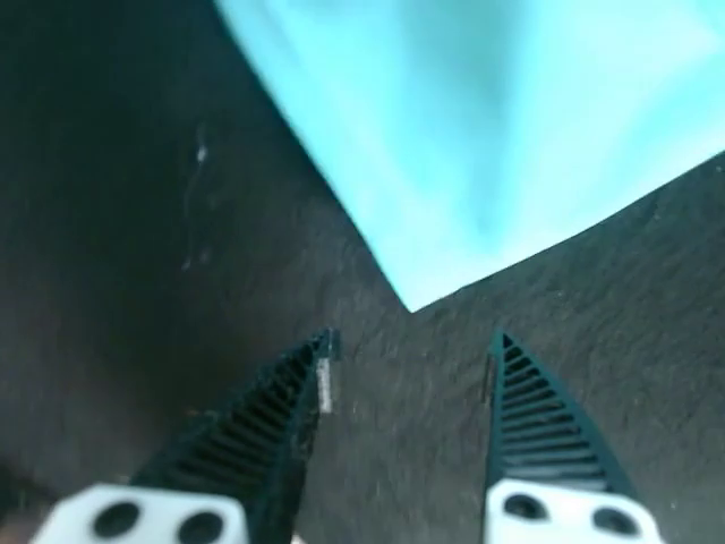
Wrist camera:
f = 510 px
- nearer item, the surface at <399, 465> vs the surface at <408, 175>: the surface at <408, 175>
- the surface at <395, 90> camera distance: 14cm
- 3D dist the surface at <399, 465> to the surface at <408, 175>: 11cm
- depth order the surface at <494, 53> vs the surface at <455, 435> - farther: the surface at <455, 435>
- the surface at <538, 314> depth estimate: 16cm
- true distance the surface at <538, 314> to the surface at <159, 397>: 14cm
